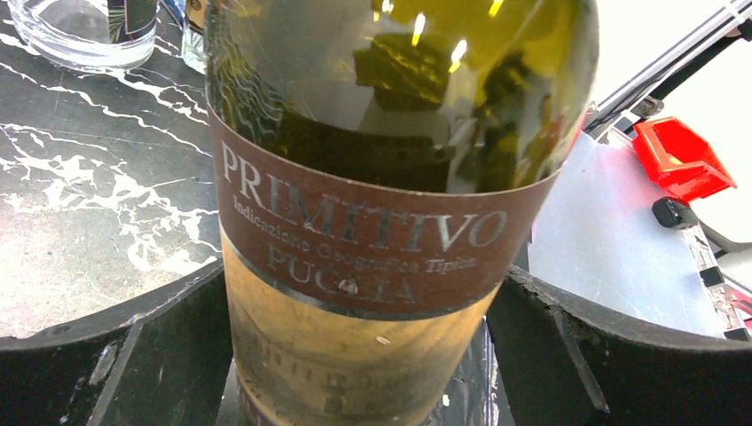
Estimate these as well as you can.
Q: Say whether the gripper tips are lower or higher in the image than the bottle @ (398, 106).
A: lower
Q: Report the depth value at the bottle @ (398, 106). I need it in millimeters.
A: 58 mm
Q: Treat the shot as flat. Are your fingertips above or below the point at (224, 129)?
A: below
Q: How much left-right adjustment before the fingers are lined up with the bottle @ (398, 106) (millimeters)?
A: right by 7 mm
